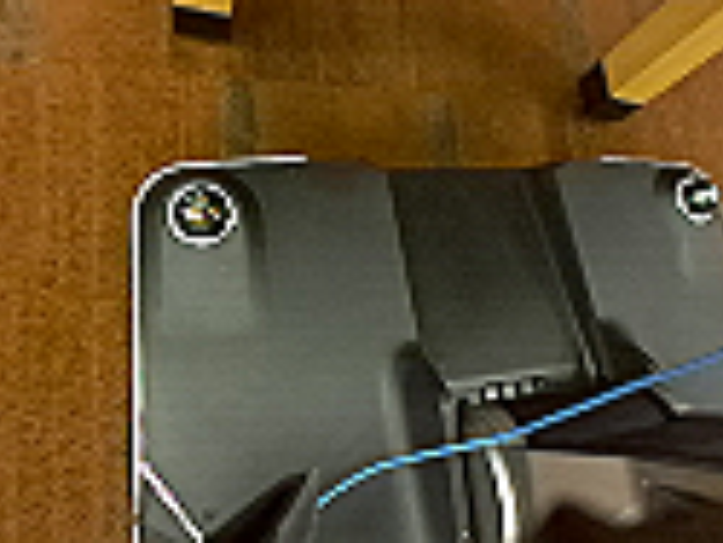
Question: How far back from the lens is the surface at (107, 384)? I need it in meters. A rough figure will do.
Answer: 0.67

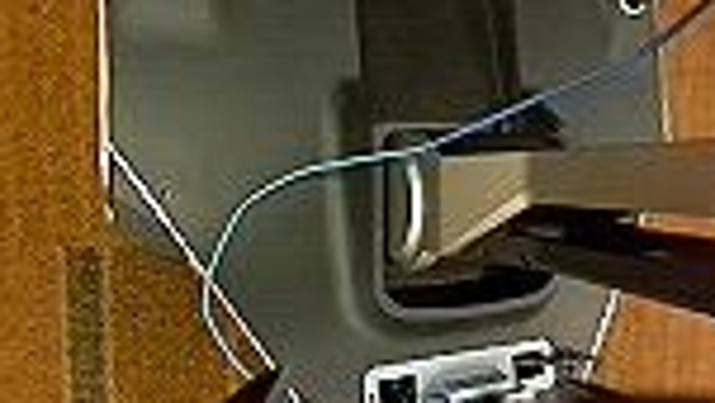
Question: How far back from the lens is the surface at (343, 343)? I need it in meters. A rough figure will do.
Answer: 0.41

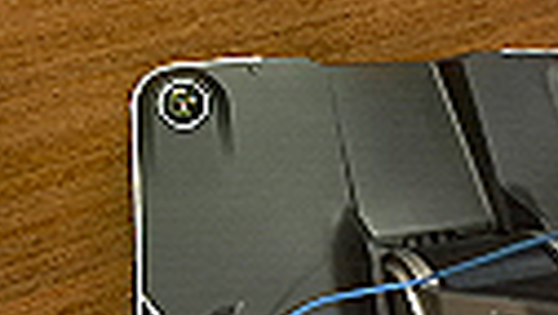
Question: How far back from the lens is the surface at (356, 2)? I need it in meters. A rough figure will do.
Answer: 0.71

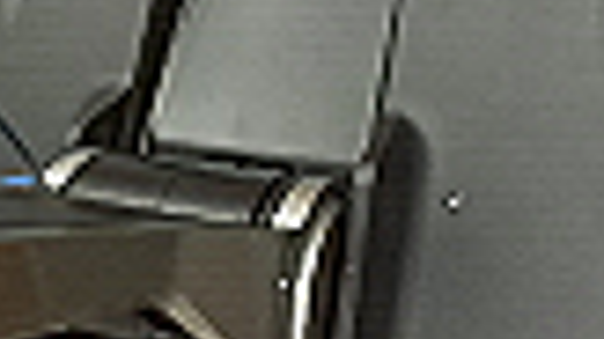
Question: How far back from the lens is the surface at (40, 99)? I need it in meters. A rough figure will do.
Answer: 0.53

